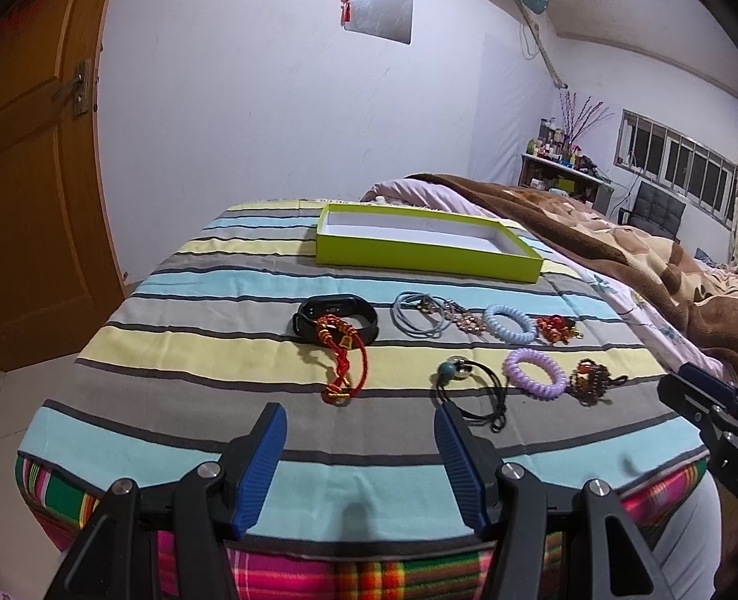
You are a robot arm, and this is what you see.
**Need depth of the striped cloth at pixel column 170, row 424 from the camera. Use metres.**
0.147

**Checking: how far is the surface at column 537, row 210 from my camera right now? Use metres.**
0.830

**Find the depth of the teal bead at pixel column 447, row 369. Use metres.**
0.202

